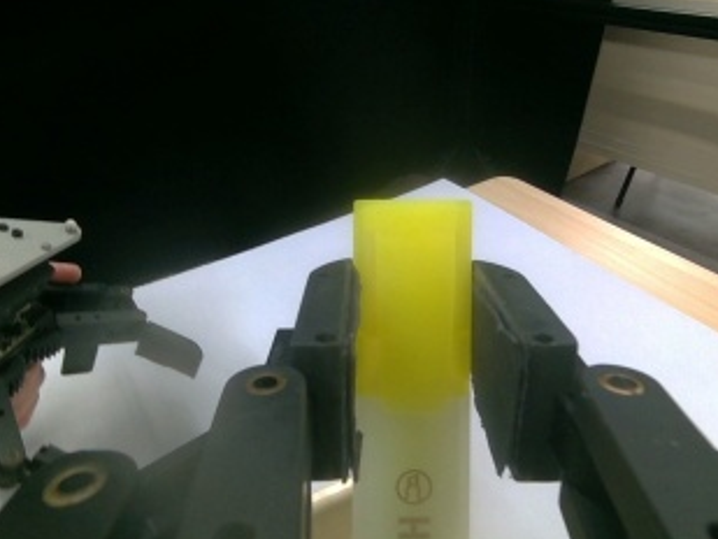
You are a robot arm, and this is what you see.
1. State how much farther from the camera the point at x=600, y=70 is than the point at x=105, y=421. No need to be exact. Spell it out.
one thousand one hundred thirty millimetres
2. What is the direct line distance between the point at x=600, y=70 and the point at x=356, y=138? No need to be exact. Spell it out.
nine hundred thirty millimetres
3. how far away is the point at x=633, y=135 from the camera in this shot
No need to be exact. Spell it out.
one thousand four hundred ninety-seven millimetres
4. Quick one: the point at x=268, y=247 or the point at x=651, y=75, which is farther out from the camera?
the point at x=651, y=75
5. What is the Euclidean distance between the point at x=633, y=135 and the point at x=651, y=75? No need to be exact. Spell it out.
one hundred eighty-four millimetres
